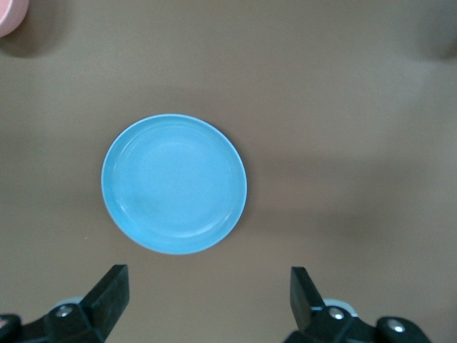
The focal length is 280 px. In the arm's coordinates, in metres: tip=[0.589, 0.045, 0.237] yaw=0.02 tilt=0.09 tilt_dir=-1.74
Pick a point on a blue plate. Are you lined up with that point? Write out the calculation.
Blue plate: pixel (174, 184)
Going straight down, the gripper lands at: (223, 181)
Error right in the picture ≈ -0.070 m
Error up in the picture ≈ -0.004 m
Picture right, in the arm's axes = (cos(yaw), sin(yaw)) = (cos(0.02), sin(0.02)) = (1.000, 0.020)
Picture up, in the arm's axes = (-sin(yaw), cos(yaw)) = (-0.020, 1.000)
Move = error right · picture right + error up · picture up = -0.070 · (1.000, 0.020) + (-0.004) · (-0.020, 1.000) = (-0.070, -0.005) m
Target = tip + move = (0.589, 0.045) + (-0.070, -0.005) = (0.519, 0.040) m
Length of the move = √((-0.070)² + (-0.005)²) = 0.070 m
Lined up (within 0.02 m)? 0.070 ≥ 0.02, so no
